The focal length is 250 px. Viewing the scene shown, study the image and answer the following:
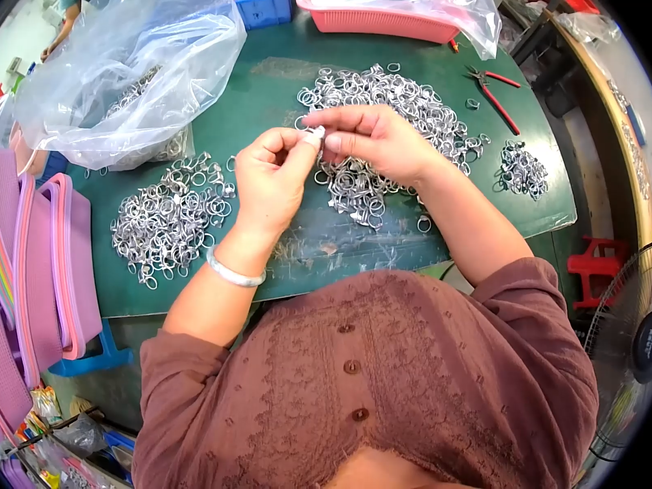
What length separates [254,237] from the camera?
8.47 inches

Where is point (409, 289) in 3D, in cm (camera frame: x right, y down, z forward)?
(8.4, 4.5, 23.9)

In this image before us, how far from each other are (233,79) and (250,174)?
24.8 cm

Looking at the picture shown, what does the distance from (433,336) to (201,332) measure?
228mm

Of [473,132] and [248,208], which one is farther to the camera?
[473,132]

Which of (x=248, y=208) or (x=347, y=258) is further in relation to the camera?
(x=347, y=258)

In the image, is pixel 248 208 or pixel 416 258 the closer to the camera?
pixel 248 208

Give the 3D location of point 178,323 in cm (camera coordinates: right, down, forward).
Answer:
(-15.6, 8.6, 22.5)

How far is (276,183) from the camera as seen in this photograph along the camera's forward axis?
0.20 metres

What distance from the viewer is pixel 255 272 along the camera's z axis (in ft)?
0.78

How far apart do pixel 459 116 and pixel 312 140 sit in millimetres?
262

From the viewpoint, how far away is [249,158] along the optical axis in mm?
198

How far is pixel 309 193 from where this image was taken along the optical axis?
304 mm

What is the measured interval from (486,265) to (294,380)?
9.16 inches

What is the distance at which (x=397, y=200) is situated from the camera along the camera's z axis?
305 millimetres

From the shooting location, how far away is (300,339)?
21.0cm

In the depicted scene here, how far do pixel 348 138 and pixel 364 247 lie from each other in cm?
13.5

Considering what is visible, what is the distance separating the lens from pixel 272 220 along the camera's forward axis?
209 mm

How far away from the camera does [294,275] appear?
297 millimetres

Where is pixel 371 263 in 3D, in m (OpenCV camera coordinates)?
(0.056, 0.023, 0.300)

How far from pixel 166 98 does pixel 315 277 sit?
0.843ft
